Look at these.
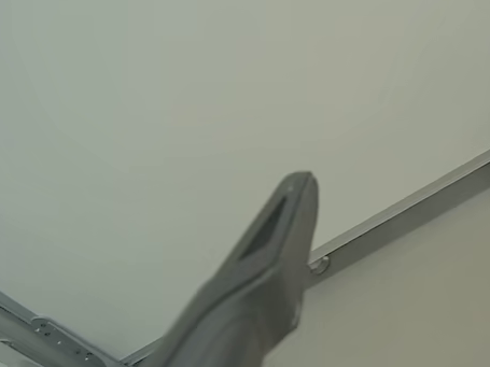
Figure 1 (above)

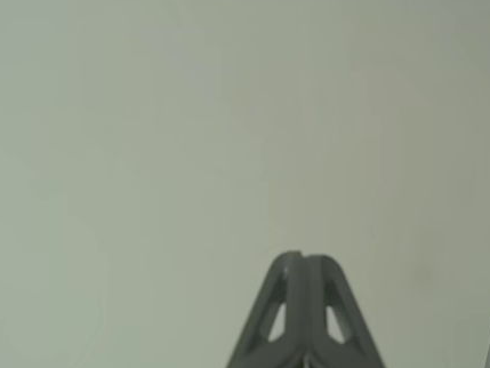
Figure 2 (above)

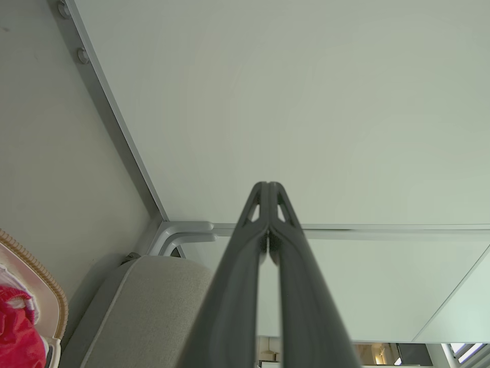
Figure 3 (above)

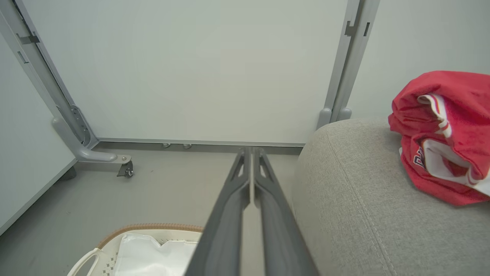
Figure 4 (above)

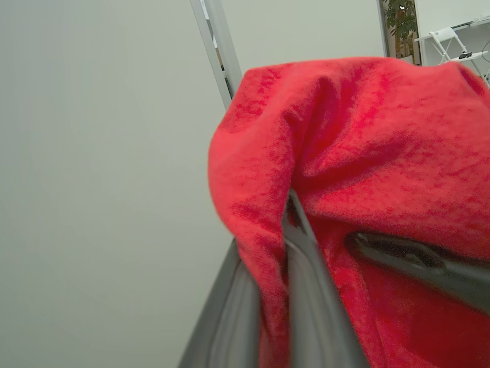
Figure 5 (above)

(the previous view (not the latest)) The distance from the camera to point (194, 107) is 72.1 cm.
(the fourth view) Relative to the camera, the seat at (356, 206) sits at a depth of 25.1 cm.
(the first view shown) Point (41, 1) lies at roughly 72.6 cm from the camera.
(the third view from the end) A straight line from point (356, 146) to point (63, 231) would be 76.3 cm long.
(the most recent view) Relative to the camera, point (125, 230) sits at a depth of 56.3 cm.
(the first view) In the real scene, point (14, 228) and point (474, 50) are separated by 75.0 cm, point to point.
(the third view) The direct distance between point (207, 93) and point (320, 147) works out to 32.6 cm.
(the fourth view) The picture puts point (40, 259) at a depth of 52.2 cm.
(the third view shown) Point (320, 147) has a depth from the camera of 66.8 cm.
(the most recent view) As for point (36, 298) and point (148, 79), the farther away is point (148, 79).
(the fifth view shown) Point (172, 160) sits 62.0 cm from the camera.
